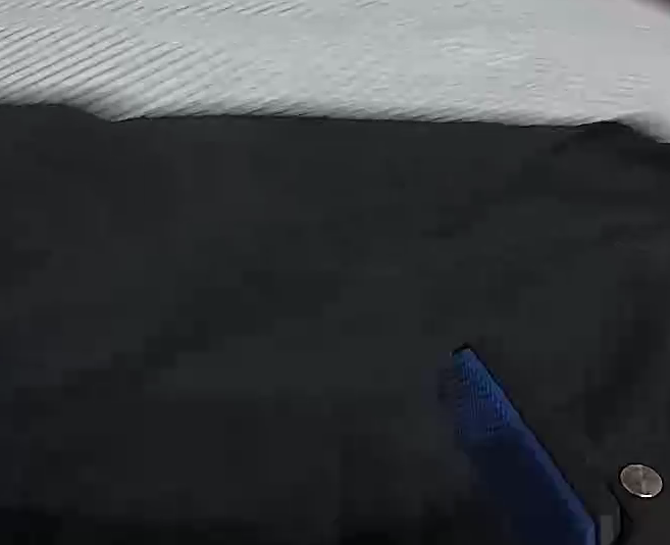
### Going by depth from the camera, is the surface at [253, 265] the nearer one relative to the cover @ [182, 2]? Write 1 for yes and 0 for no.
1

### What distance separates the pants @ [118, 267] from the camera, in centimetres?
Roughly 21 cm.

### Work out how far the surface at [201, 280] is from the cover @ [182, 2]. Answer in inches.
Roughly 9 in.

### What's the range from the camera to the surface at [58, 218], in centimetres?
Roughly 22 cm.

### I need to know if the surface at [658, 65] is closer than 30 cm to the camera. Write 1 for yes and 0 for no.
0

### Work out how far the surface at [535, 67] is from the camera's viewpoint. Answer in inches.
Roughly 14 in.

